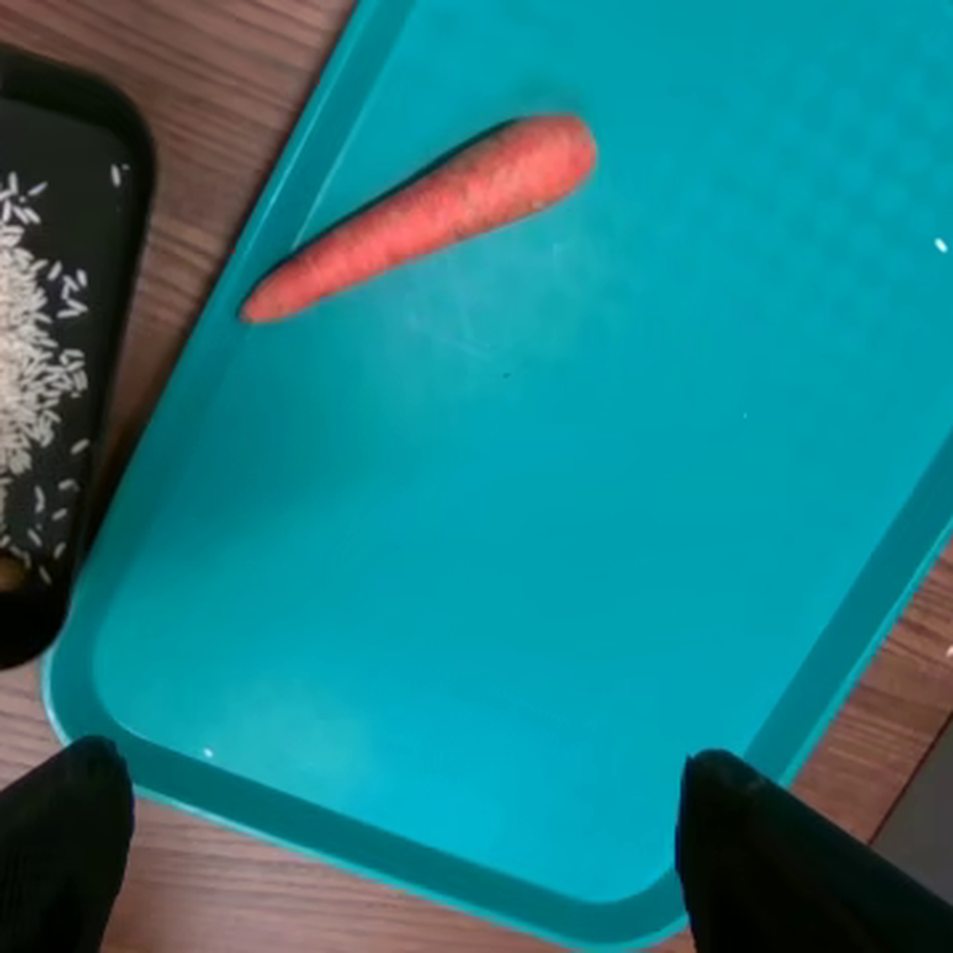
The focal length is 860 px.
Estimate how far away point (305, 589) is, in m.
0.325
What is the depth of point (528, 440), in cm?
32.5
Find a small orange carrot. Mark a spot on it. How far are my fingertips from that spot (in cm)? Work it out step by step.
Where the fingertips would meet: pixel (398, 783), depth ≈ 9.5 cm
Small orange carrot: pixel (419, 215), depth ≈ 27.8 cm
Ahead = object depth - fingertip depth = 27.8 - 9.5 = 18.3 cm
Right of the fingertips ≈ 0.5 cm
Down from the fingertips ≈ -11.9 cm
Distance = √(ahead² + right² + down²) = √(18.3² + 0.5² + (-11.9)²) = 21.8 cm
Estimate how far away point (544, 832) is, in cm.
37.3
